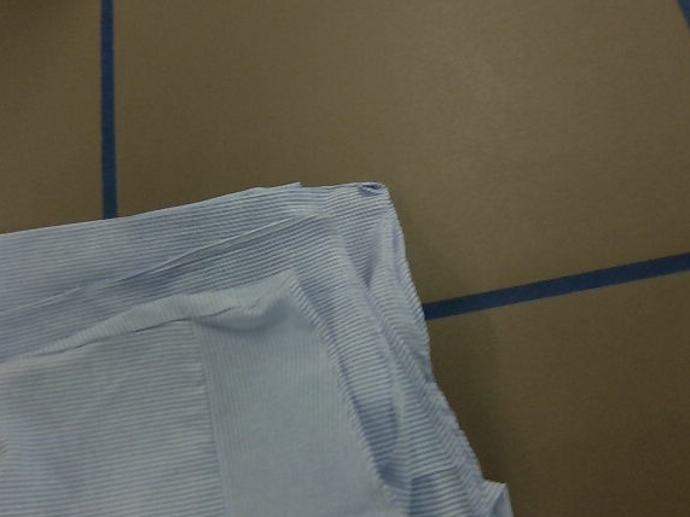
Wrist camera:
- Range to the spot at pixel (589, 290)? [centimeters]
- 31.1 cm
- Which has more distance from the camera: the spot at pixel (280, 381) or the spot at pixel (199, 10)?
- the spot at pixel (199, 10)
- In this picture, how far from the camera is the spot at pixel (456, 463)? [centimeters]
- 28.6 cm
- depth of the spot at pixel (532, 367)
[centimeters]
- 30.1 cm
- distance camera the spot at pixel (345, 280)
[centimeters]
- 32.1 cm
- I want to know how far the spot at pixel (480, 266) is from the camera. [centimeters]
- 32.3 cm
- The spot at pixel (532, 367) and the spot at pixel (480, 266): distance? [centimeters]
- 6.3 cm
